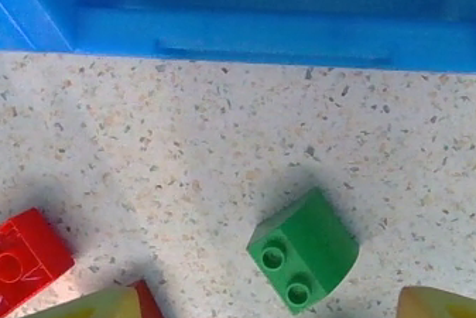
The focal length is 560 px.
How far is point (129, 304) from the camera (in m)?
0.086
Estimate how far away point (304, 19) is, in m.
0.172
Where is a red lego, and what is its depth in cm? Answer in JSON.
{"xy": [23, 256], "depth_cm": 22.7}
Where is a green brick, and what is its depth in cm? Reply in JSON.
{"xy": [305, 252], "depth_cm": 20.5}
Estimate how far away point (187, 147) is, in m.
0.236
